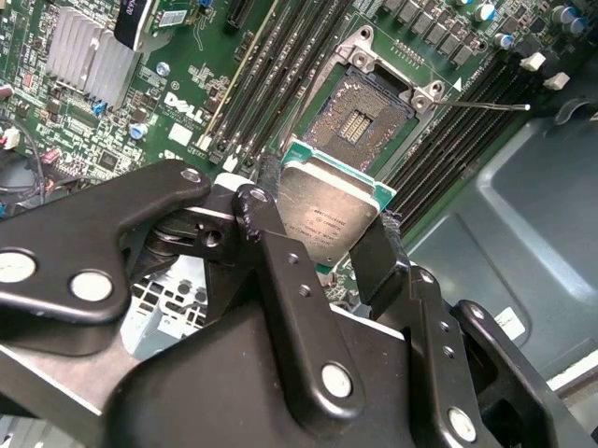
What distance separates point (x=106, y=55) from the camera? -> Its depth is about 214 millimetres.
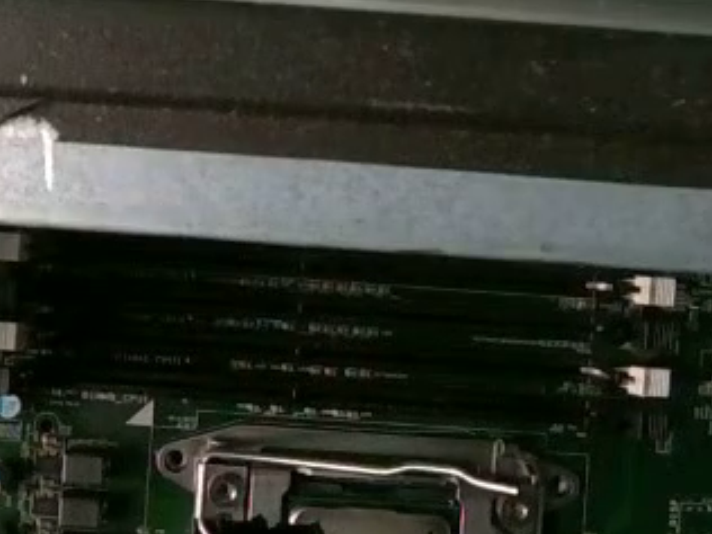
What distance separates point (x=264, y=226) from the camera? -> Its depth is about 70 millimetres.
